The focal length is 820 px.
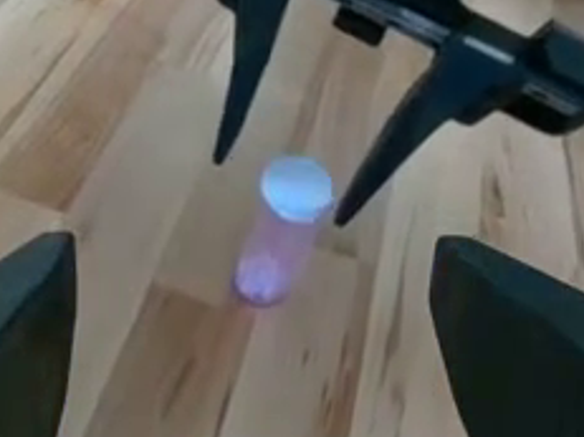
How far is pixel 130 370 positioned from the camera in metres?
0.298

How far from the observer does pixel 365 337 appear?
33.7 centimetres

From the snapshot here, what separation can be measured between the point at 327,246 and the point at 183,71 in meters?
0.124

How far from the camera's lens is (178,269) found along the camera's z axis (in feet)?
1.091

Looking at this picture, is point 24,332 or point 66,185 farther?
point 66,185

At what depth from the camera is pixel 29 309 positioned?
8.0 cm

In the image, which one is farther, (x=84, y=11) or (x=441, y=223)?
(x=84, y=11)

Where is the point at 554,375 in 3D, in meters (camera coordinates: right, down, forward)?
(0.025, 0.015, 0.084)

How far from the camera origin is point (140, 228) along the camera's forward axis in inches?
13.42

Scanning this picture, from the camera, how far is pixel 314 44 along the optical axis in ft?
1.522

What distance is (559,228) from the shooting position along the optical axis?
0.412 m

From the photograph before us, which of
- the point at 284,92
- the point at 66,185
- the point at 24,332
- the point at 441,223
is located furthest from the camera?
the point at 284,92

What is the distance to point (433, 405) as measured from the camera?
0.324 metres

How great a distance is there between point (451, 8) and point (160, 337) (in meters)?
0.161

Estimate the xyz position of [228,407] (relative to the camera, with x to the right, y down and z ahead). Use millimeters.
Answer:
(-24, 67, 300)

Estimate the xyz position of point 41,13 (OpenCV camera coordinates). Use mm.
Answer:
(-134, -109, 417)

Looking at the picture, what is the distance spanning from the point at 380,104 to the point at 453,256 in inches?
13.48

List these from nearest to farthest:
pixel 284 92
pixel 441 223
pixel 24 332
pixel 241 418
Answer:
pixel 24 332 → pixel 241 418 → pixel 441 223 → pixel 284 92

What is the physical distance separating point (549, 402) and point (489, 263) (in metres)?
0.019

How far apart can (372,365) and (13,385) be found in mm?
261

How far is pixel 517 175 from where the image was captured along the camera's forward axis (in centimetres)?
43.0

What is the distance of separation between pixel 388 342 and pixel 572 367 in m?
0.260

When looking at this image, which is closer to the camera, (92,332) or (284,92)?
(92,332)
